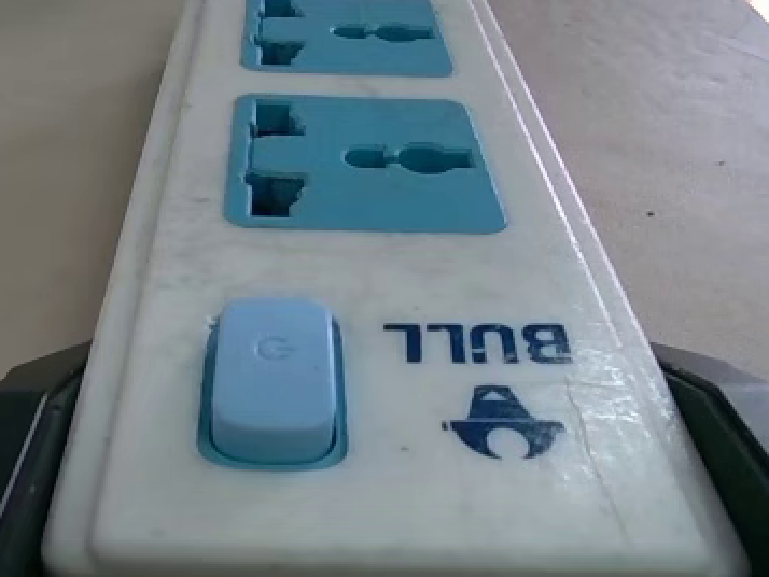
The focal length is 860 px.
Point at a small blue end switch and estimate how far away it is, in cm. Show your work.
Pixel: (274, 392)
Endpoints: (212, 382), (337, 382)
Apparent size = 337 - 212 = 125 px
Physical size ≈ 1.1 cm
Depth = focal length · physical size / apparent size = 860 · 1.1 / 125 = 7.6 cm
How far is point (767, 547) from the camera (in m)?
0.064
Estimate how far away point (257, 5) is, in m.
0.150
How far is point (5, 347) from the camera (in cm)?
12.0
